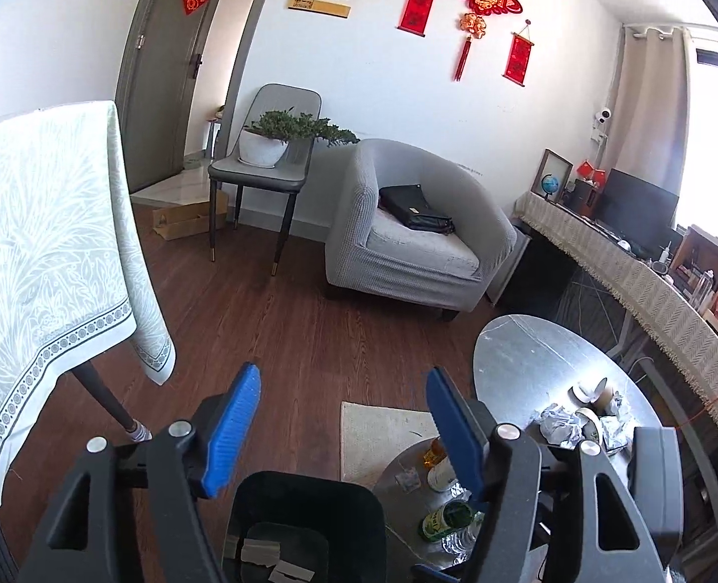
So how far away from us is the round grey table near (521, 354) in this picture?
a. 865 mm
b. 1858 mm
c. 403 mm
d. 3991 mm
c
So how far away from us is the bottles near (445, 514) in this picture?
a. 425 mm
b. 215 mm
a
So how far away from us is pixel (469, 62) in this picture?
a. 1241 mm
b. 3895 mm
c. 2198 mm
a
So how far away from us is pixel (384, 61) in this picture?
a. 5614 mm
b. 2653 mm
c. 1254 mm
c
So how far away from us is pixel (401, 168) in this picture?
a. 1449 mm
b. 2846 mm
a
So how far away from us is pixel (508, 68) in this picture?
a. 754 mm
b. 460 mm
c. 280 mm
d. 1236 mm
d
